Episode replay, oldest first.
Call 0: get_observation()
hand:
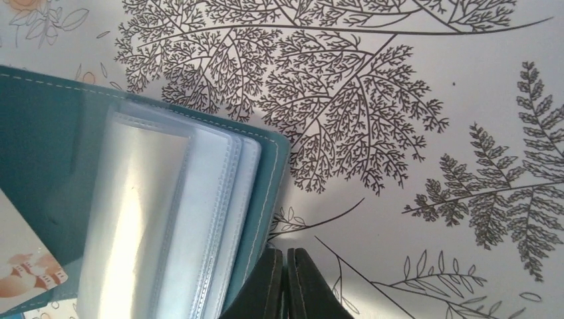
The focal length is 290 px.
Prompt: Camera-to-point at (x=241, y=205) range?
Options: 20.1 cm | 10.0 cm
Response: 10.0 cm

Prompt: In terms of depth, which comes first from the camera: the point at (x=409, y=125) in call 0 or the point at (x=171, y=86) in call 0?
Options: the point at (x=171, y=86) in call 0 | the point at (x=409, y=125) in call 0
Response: the point at (x=409, y=125) in call 0

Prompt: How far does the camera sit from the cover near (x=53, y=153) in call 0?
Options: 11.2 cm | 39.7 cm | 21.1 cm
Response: 11.2 cm

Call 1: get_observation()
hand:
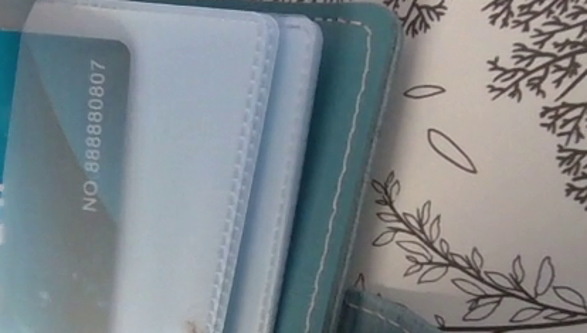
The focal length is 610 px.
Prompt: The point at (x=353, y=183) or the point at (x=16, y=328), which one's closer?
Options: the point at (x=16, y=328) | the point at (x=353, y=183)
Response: the point at (x=353, y=183)

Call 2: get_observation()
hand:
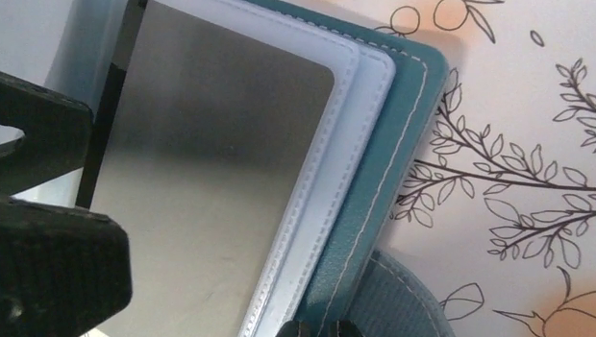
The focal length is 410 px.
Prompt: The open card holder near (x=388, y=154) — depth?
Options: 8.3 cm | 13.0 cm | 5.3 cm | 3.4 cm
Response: 8.3 cm

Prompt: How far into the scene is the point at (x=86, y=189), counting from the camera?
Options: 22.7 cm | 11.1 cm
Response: 11.1 cm

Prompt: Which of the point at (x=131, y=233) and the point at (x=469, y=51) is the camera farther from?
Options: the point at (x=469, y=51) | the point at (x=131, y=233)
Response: the point at (x=131, y=233)

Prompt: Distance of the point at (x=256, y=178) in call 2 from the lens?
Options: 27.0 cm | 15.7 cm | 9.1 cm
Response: 9.1 cm

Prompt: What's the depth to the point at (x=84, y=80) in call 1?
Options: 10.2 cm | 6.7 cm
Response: 10.2 cm

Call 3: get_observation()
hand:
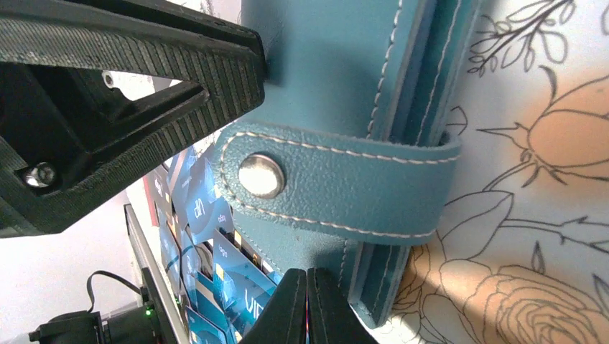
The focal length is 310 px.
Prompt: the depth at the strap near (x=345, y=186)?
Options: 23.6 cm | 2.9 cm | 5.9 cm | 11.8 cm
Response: 5.9 cm

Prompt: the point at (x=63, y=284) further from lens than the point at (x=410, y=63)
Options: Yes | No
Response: Yes

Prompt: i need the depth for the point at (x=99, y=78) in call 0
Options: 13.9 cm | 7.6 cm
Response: 13.9 cm

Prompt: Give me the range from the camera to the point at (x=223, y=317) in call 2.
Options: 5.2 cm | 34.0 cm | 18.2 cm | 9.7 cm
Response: 9.7 cm

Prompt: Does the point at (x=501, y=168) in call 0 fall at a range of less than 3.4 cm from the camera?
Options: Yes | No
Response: No

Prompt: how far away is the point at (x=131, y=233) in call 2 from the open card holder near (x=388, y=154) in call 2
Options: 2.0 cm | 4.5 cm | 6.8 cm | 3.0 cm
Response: 6.8 cm

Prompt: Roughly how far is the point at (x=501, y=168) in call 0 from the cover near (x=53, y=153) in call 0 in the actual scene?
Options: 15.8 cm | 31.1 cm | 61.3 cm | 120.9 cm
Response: 15.8 cm

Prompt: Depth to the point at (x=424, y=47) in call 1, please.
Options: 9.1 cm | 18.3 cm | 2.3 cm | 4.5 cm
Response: 9.1 cm

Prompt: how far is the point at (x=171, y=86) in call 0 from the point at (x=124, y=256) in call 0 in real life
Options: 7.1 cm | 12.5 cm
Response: 7.1 cm

